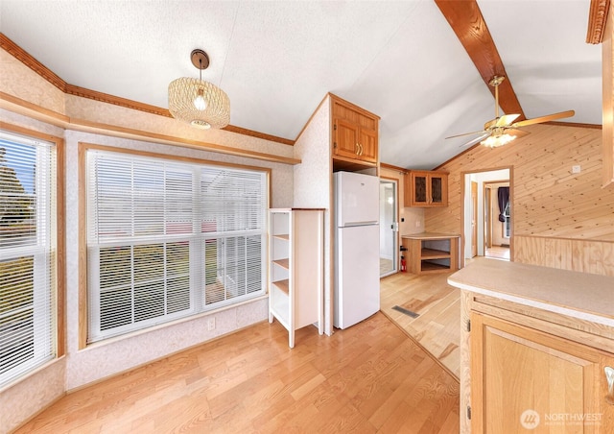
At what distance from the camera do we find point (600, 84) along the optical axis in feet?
7.55

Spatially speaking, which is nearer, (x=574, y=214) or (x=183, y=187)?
(x=183, y=187)

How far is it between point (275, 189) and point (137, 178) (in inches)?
52.3

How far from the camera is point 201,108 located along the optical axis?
52.1 inches

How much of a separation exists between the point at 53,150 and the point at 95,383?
5.91 ft

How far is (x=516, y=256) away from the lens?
12.5 feet

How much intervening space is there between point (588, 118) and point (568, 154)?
0.55 m

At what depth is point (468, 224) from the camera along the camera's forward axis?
4.80 meters

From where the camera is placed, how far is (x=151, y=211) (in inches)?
72.7

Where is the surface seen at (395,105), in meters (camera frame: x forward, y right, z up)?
(2.53, 1.09, 1.37)

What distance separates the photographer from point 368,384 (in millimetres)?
1620

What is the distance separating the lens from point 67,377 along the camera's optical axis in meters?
1.56

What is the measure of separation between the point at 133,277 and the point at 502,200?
9503 mm

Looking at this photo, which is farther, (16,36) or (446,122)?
(446,122)

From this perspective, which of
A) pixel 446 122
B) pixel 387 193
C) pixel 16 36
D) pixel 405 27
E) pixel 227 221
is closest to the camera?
pixel 16 36

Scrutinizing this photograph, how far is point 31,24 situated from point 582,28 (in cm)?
381

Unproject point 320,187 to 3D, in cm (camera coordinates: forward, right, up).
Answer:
(229, 15, 32)

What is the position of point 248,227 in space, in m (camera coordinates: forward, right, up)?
(2.40, -0.68, -0.12)

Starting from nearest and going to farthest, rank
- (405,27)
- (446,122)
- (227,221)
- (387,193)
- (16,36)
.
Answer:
1. (16,36)
2. (405,27)
3. (227,221)
4. (446,122)
5. (387,193)

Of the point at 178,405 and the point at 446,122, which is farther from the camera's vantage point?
the point at 446,122

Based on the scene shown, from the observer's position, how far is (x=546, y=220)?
354 cm

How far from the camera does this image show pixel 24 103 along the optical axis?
1.18 metres

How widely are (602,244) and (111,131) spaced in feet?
20.3
